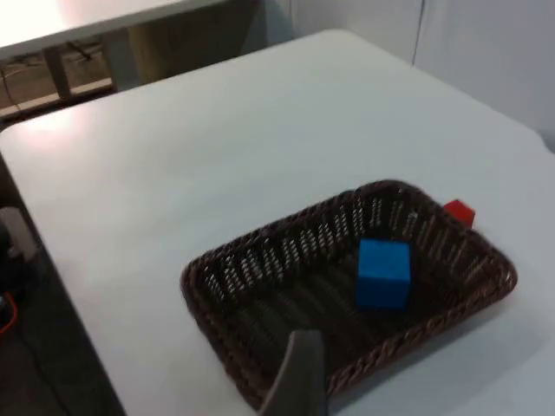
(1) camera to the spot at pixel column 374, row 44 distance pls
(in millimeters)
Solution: I'd estimate 1031 millimeters.
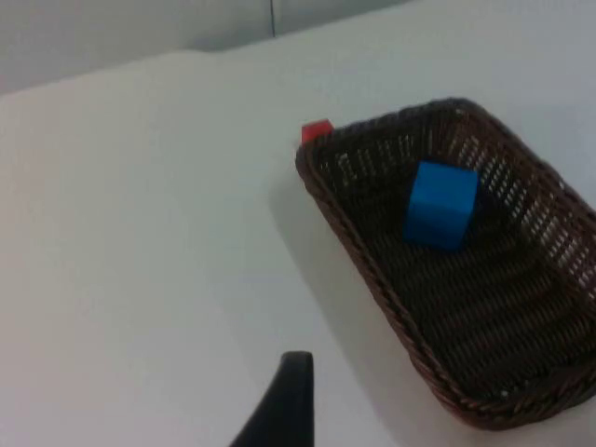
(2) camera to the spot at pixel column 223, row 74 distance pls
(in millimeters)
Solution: I'd estimate 706 millimeters.
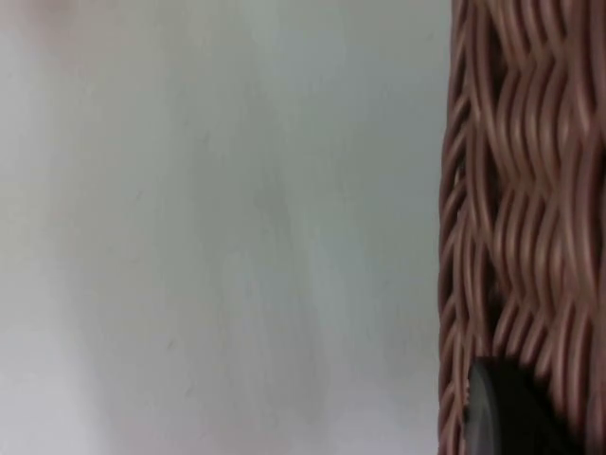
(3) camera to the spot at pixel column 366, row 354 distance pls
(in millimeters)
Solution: I'd estimate 265 millimeters.
